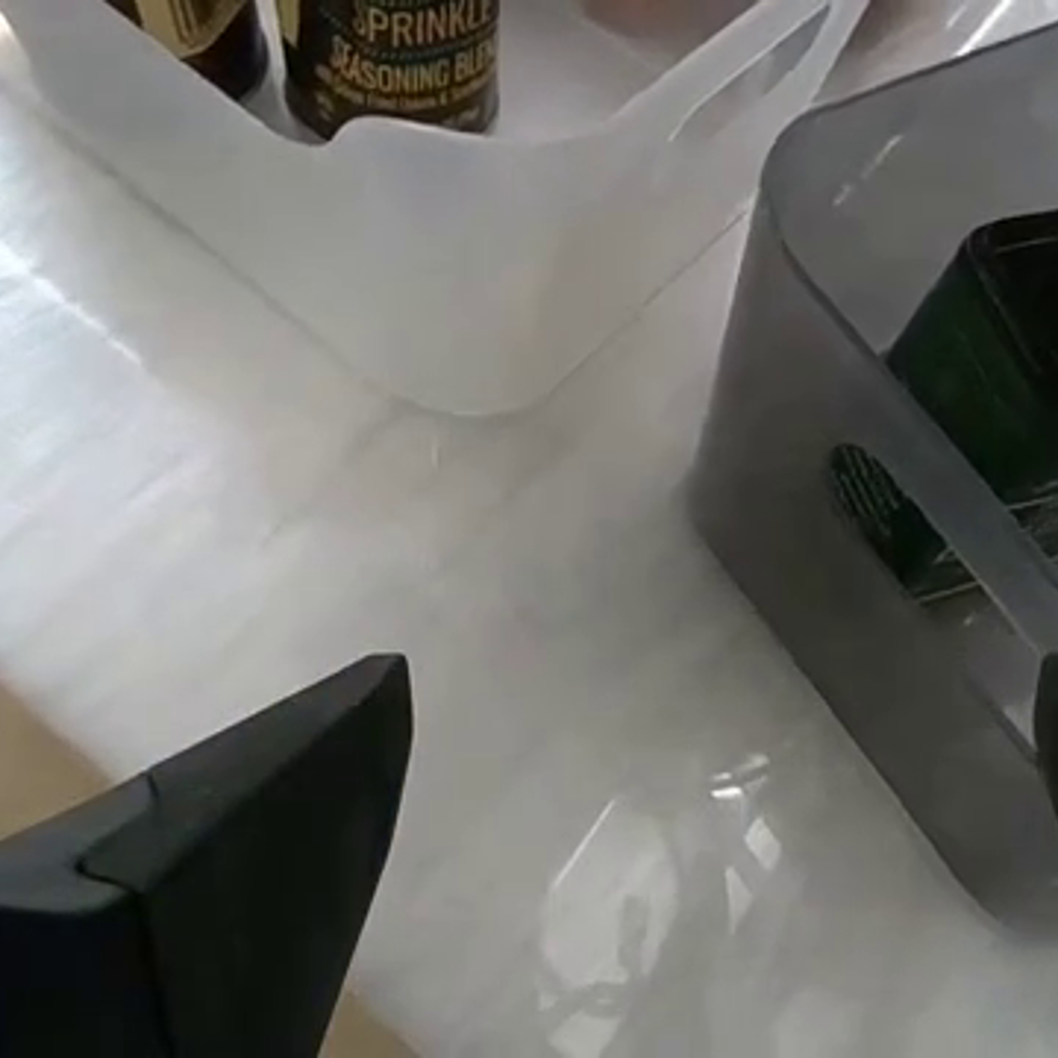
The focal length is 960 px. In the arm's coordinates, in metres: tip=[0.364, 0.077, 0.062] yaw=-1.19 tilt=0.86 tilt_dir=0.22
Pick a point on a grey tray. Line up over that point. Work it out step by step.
Grey tray: at (877, 442)
Where the gripper would land: (633, 830)
Gap right in the image ≈ 0.022 m
Gap up in the image ≈ 0.038 m
Image right, in the arm's axes = (cos(yaw), sin(yaw)) = (cos(-1.19), sin(-1.19)) = (0.372, -0.928)
Image up, in the arm's axes = (-sin(yaw), cos(yaw)) = (0.928, 0.372)
Move = gap right · image right + gap up · image up = 0.022 · (0.372, -0.928) + 0.038 · (0.928, 0.372) = (0.043, -0.006) m
Target = tip + move = (0.364, 0.077) + (0.043, -0.006) = (0.407, 0.071) m
Length of the move = √(0.043² + (-0.006)²) = 0.043 m
Lined up already (within 0.02 m)? 0.043 ≥ 0.02, so no
